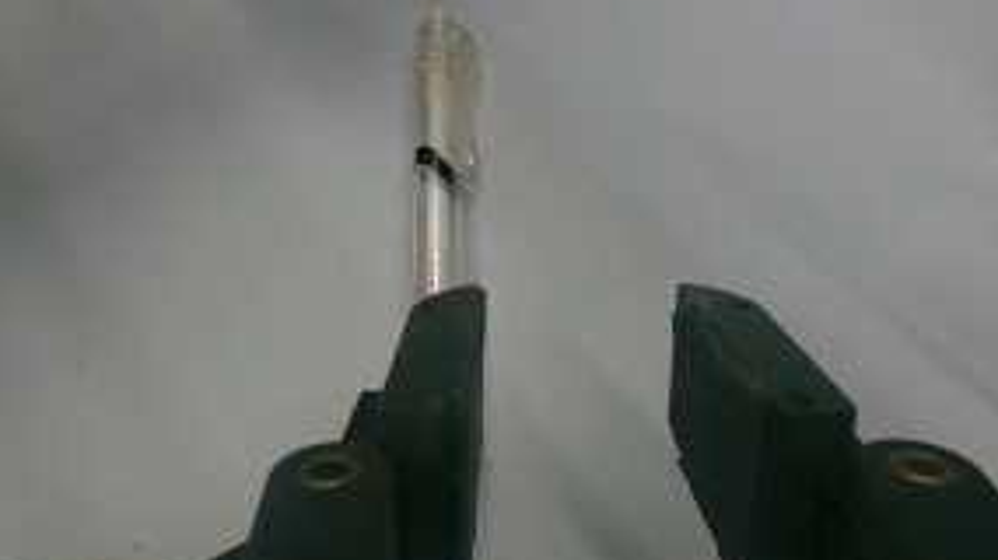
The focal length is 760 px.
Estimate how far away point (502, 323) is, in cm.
15.9
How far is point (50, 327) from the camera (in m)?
0.178
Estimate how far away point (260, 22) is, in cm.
22.1
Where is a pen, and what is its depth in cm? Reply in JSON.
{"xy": [446, 169], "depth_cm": 17.7}
